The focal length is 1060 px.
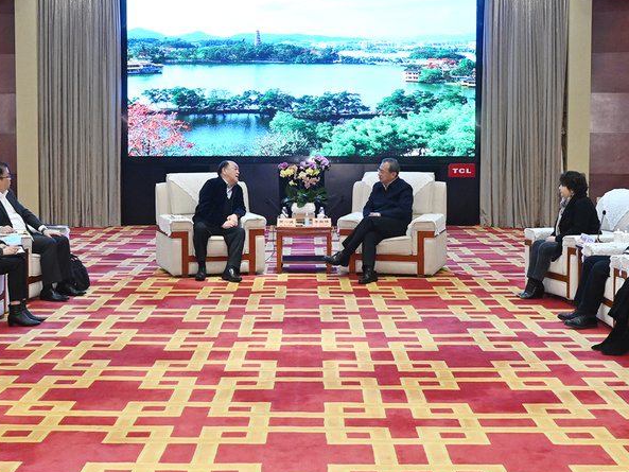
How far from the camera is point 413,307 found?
8817 mm

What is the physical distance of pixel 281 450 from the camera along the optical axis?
4882 millimetres

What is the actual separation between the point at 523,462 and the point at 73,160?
10.9 metres

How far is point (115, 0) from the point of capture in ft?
47.4

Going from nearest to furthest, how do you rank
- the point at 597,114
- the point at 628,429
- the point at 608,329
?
the point at 628,429 < the point at 608,329 < the point at 597,114

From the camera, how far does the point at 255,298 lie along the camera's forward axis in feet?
30.3

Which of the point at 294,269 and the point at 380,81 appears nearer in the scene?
the point at 294,269

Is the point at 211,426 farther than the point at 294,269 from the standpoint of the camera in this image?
No

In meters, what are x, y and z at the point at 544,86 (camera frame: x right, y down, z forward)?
(3.13, -2.03, 14.43)

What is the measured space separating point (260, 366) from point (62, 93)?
8.88 m

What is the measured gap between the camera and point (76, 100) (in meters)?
14.5

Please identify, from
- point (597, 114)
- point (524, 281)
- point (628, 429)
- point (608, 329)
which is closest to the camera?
point (628, 429)

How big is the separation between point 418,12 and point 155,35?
3.65 meters

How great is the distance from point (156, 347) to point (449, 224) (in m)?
8.41

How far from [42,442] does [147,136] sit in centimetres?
1007

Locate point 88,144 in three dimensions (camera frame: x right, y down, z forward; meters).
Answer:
(-3.11, -1.25, 14.54)

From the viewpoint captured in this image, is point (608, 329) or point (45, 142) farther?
point (45, 142)

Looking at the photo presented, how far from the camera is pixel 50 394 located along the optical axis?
5.91 meters

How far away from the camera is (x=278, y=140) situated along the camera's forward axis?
14707mm

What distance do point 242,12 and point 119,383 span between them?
9349 millimetres

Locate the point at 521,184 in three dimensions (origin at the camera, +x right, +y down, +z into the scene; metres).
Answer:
(2.86, -0.72, 14.64)

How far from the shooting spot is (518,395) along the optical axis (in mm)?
5934

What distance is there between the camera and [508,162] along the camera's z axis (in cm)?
1460
